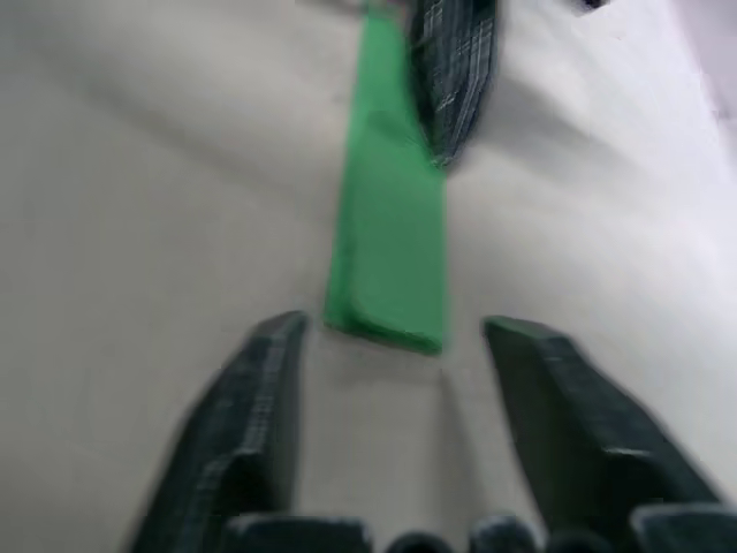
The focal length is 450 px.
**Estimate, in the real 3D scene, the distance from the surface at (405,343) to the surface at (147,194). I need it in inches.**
2.7 in.

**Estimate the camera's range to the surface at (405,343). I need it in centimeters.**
11.3 cm.

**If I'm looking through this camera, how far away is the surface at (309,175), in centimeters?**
12.1 cm.

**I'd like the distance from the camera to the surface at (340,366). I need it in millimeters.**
103 mm.

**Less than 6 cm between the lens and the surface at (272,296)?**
No.

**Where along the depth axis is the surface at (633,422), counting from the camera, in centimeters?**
6.3 cm.

